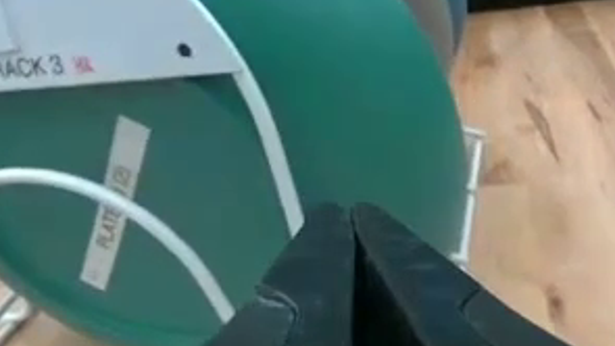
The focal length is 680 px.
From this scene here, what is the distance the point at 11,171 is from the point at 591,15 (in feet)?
2.03

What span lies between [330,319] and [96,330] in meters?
0.28

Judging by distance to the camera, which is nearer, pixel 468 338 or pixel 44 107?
pixel 468 338

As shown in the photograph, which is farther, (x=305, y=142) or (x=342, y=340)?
(x=305, y=142)

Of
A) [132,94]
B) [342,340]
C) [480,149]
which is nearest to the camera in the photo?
[342,340]

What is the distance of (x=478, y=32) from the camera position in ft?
2.30

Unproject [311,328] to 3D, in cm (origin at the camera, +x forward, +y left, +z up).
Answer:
(6.7, 0.0, -1.5)

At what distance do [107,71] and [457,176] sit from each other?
4.83 inches

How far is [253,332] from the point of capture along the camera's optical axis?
66 millimetres

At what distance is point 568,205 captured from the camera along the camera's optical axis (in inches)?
16.44

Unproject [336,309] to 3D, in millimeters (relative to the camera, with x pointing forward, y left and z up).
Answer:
(71, -3, -14)

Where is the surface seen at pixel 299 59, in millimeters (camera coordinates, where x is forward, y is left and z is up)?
(204, 3, 35)

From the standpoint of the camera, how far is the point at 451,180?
234mm

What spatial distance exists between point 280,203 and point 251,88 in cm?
4.8

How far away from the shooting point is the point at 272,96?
0.21 m

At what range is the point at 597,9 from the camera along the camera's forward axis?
0.70 metres

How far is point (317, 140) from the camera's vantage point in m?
0.21

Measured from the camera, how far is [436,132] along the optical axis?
8.80 inches

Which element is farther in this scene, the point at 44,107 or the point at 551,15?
the point at 551,15

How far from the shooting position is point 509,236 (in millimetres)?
403

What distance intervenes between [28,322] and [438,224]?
0.28 m

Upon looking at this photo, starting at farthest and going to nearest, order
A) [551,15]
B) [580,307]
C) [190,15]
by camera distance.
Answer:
[551,15]
[580,307]
[190,15]

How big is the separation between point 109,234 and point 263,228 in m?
0.08
